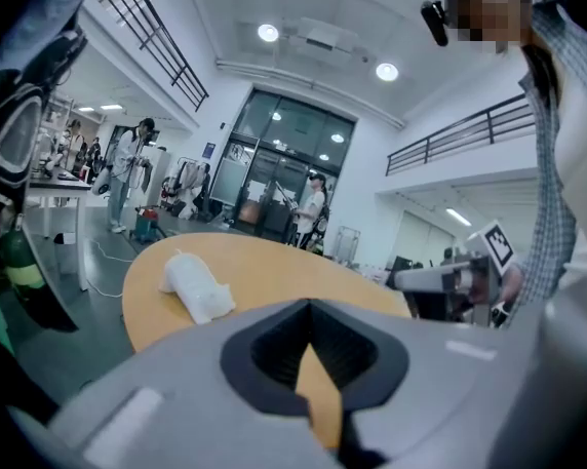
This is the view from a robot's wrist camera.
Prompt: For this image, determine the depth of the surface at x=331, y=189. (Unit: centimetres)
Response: 405.8

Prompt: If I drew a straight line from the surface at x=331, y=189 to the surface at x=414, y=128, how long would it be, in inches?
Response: 114.3

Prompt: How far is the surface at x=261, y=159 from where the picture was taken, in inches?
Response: 154.4

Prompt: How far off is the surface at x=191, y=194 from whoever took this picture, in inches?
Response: 129.2

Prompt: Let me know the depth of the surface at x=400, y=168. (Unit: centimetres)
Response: 328.6

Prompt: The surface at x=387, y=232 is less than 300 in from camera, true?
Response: yes

